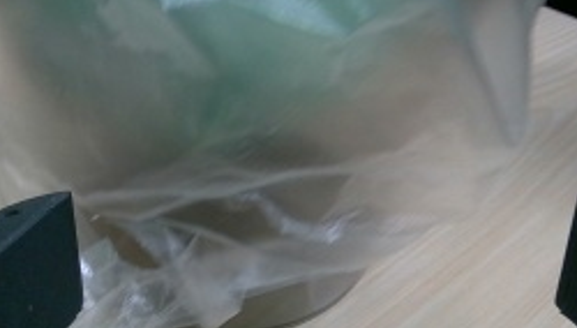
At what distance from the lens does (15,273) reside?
0.224ft

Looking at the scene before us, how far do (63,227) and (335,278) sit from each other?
0.413 ft

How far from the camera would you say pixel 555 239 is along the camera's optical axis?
247 millimetres

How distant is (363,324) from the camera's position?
0.193m

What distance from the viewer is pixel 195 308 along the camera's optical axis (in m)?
0.165

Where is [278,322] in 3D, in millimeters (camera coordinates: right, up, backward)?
(-4, -58, -184)

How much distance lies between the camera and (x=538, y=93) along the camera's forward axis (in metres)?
0.377

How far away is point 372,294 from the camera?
20.5 cm

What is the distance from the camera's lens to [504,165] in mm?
284

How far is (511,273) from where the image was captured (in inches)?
8.87

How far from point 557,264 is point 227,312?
0.160 metres

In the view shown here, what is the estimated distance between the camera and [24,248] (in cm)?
7.1

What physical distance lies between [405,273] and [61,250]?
164 millimetres

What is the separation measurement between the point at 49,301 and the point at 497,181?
0.826 feet

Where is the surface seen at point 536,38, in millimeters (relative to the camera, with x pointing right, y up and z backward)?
(226, 115, -465)

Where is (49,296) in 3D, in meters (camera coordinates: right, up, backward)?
(-0.038, -0.021, -0.078)

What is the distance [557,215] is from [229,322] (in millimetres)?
185
